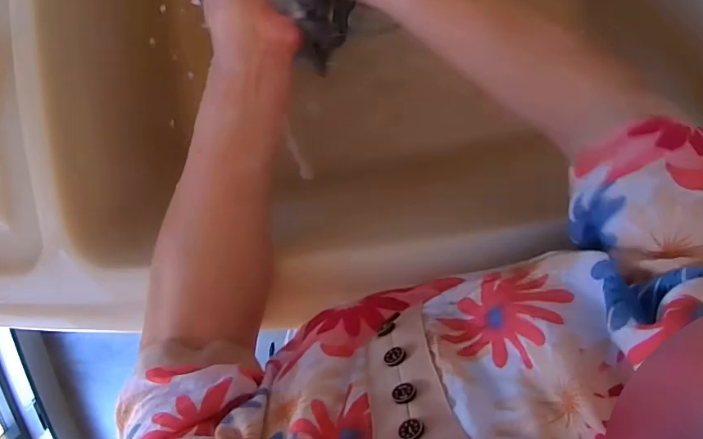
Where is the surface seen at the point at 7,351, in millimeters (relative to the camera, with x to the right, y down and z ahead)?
(-1045, 465, 1276)

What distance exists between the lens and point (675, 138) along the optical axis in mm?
205

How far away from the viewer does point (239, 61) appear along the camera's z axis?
12.24 inches

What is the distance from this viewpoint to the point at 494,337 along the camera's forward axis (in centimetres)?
22.7

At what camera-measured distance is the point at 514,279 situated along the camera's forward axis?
0.250 metres

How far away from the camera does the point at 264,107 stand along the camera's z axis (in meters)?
0.322

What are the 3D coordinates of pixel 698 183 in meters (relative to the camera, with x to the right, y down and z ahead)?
(0.153, -0.008, 0.184)

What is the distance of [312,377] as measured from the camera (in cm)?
25.1

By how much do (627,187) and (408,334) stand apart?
0.129 m

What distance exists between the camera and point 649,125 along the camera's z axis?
0.696 feet

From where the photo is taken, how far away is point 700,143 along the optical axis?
0.201 m

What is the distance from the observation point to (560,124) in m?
0.269

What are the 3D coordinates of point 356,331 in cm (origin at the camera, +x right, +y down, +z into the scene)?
(0.4, 6.9, 30.5)
